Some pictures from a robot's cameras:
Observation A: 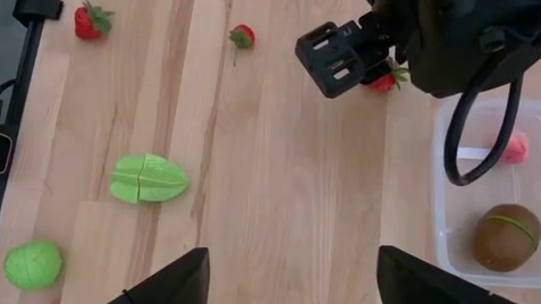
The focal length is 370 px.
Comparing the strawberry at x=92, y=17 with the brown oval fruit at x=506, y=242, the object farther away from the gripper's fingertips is the strawberry.
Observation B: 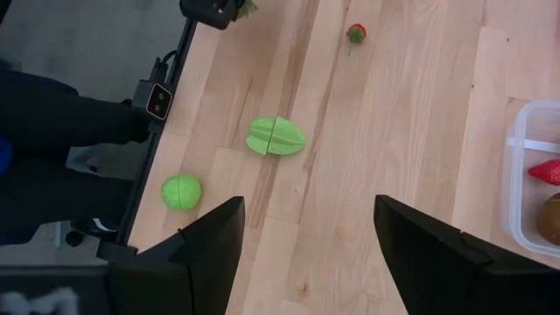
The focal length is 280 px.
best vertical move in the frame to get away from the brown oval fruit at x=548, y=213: up
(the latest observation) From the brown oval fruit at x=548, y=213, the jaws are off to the left as seen in the photo.
